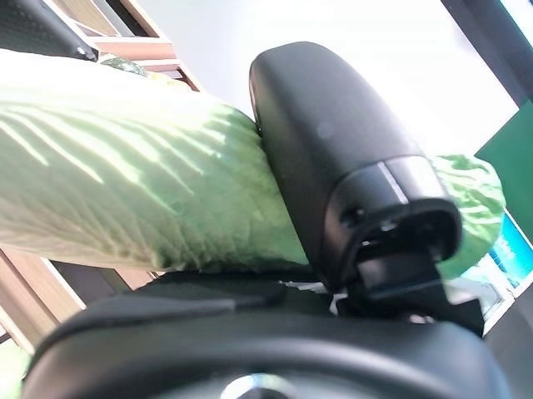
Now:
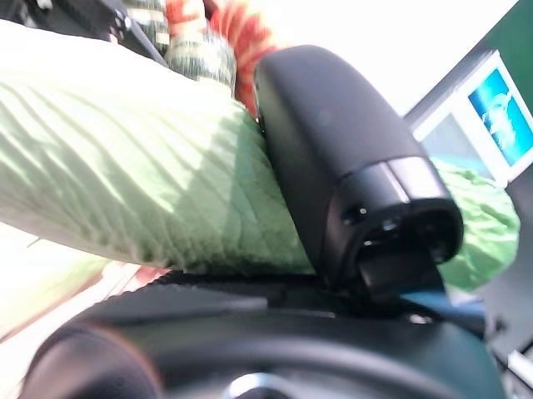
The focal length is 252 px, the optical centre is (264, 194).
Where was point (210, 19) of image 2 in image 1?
hidden
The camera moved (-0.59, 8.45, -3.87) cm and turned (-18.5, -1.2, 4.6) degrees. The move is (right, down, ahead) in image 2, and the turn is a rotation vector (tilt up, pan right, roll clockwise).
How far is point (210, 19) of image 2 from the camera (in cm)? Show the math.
In image 1: hidden, so can't triangulate
Depth by eye: about 54.4 cm
